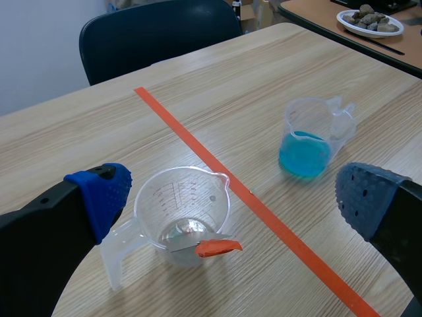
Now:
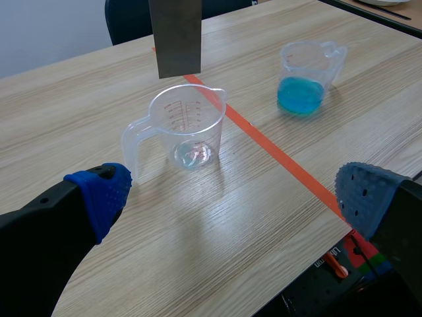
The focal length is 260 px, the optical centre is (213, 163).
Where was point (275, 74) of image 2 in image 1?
[273, 123]
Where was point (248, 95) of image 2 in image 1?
[245, 152]
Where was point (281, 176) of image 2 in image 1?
[293, 266]
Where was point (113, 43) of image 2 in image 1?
[90, 83]
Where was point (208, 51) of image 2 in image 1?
[197, 93]
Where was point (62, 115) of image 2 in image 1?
[27, 185]
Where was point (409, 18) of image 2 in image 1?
[403, 53]
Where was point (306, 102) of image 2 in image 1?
[314, 167]
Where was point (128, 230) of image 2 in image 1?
out of view
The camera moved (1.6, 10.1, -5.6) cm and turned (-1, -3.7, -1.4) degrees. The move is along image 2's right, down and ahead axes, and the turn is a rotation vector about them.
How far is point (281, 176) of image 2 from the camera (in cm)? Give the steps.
Same point in image 1: (293, 266)
Lens distortion: small
Without the rotation = (293, 266) rotated by (1, 3.7, 1.4) degrees = (309, 265)
Parallax in y = 265 - 176 = 89 px
Pixels from centre = 265 - 163 = 102 px
Depth = (focal length · move down - pixels from centre · move ahead) / parallax = (260 · 10.1 - 102 · (-5.6)) / 89 = (2626 - (-571.2)) / 89 = 3197.2 / 89 = 35.9 cm
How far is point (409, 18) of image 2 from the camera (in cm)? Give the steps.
Same point in image 1: (403, 53)
Lens distortion: small
Without the rotation = (403, 53) rotated by (1, 3.7, 1.4) degrees = (435, 47)
Parallax in y = 47 - 18 = 29 px
Pixels from centre = 47 - 163 = -116 px
Depth = (focal length · move down - pixels from centre · move ahead) / parallax = (260 · 10.1 - (-116) · (-5.6)) / 29 = (2626 - 649.6) / 29 = 1976.4 / 29 = 68.2 cm
